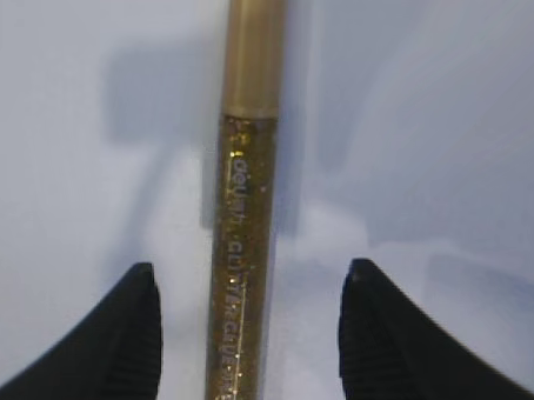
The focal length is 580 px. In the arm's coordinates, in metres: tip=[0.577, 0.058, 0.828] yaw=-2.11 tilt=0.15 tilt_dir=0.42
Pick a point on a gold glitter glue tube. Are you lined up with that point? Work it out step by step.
Gold glitter glue tube: pixel (245, 251)
Spot straight below the gripper: (254, 241)
Gap right in the picture: about -0.002 m
Gap up in the picture: about -0.002 m
Picture right, in the arm's axes = (cos(yaw), sin(yaw)) = (cos(-2.11), sin(-2.11)) = (-0.513, -0.858)
Picture up, in the arm's axes = (-sin(yaw), cos(yaw)) = (0.858, -0.513)
Move = gap right * picture right + gap up * picture up = -0.002 * (-0.513, -0.858) + (-0.002) * (0.858, -0.513) = (-0.001, 0.003) m
Goal = tip + move = (0.577, 0.058) + (-0.001, 0.003) = (0.576, 0.061) m
Distance to move = sqrt((-0.001)^2 + 0.003^2) = 0.003 m
Lined up (within 0.02 m)? 0.003 < 0.02, so yes
